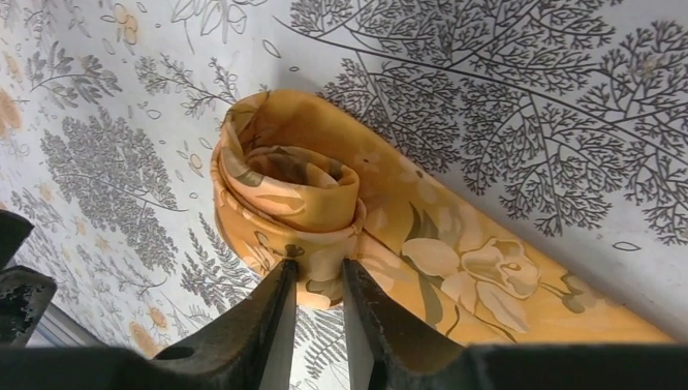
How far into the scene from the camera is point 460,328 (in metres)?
0.153

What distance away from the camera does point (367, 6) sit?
0.131 meters

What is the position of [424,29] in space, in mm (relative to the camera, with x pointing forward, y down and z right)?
(125, -45, 22)

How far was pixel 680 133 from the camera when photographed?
0.103 meters

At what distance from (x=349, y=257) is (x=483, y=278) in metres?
0.042

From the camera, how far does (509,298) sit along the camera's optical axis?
0.443 ft

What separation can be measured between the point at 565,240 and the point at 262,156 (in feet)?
0.303

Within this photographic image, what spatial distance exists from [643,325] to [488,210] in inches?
1.91

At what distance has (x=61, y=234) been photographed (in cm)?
35.9

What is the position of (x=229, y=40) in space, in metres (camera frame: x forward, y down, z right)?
(0.166, -0.057, -0.043)

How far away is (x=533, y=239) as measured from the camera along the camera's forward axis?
0.131 metres

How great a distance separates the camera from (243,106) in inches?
5.51

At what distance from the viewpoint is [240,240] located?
147 millimetres

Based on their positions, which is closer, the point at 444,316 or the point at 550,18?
the point at 550,18

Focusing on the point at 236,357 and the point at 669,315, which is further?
the point at 669,315

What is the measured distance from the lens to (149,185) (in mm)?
243

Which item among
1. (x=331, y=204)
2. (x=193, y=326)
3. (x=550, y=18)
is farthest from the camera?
(x=193, y=326)

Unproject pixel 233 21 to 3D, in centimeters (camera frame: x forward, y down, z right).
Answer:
(16.1, -6.2, -4.0)

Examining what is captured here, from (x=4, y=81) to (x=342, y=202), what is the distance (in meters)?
0.297

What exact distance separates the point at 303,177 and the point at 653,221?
95 mm

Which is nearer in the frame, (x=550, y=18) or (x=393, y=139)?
(x=550, y=18)

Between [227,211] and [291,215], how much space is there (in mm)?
24

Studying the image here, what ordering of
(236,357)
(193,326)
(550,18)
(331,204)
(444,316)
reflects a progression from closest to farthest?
(236,357)
(550,18)
(331,204)
(444,316)
(193,326)
